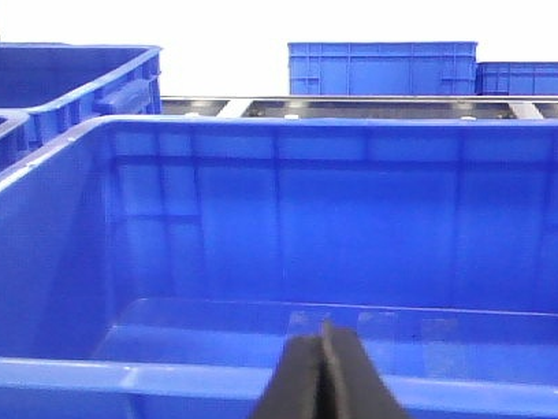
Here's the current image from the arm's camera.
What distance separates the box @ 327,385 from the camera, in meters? 0.095 metres
